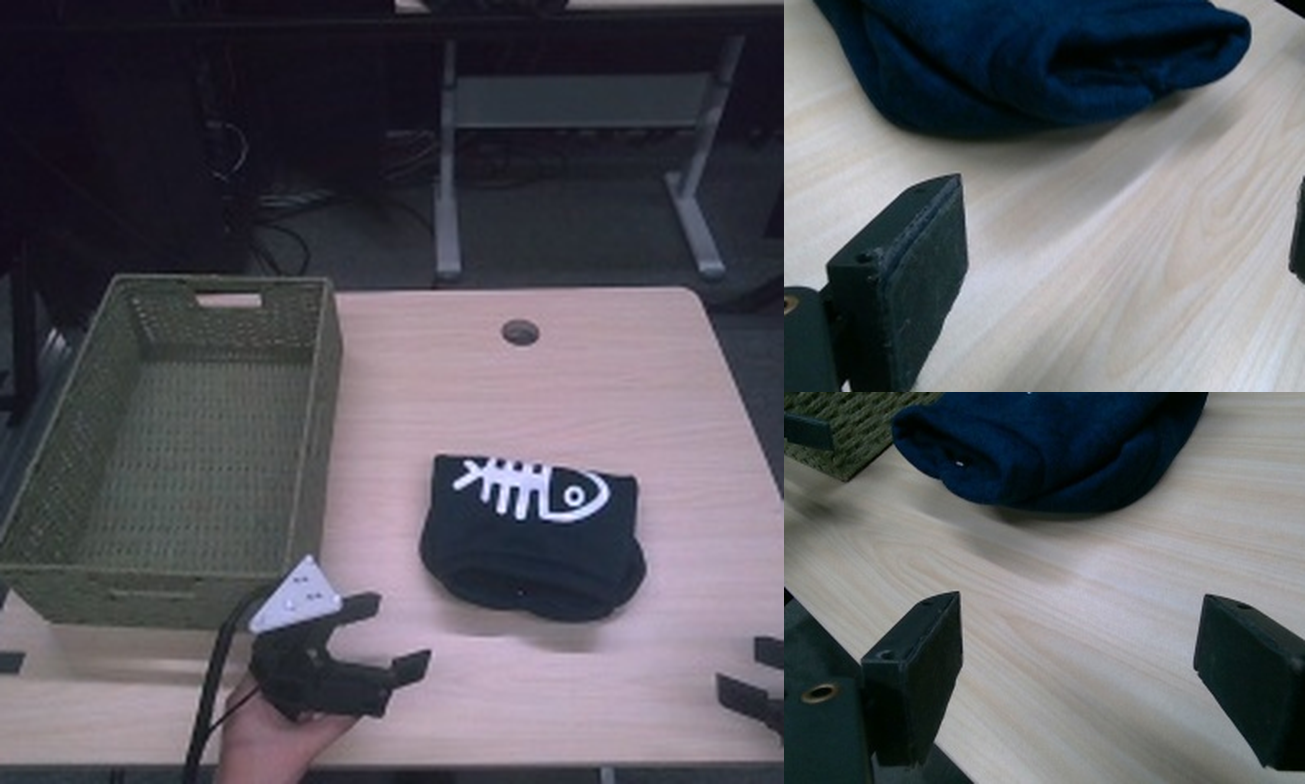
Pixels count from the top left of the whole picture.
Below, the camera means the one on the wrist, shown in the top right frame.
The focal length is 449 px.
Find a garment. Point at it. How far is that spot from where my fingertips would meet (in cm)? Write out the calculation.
Where the fingertips would meet: at (1129, 203), depth ≈ 11.4 cm
Garment: at (1036, 40), depth ≈ 15.6 cm
Ahead = object depth − fingertip depth = 15.6 − 11.4 = 4.2 cm
Right of the fingertips ≈ -2.9 cm
Down from the fingertips ≈ -5.4 cm
Straight-line distance = √(ahead² + right² + down²) = √(4.2² + (-2.9)² + (-5.4)²) = 7.4 cm
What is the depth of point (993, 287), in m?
0.154
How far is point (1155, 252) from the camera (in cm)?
18.6
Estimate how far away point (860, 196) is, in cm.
16.1
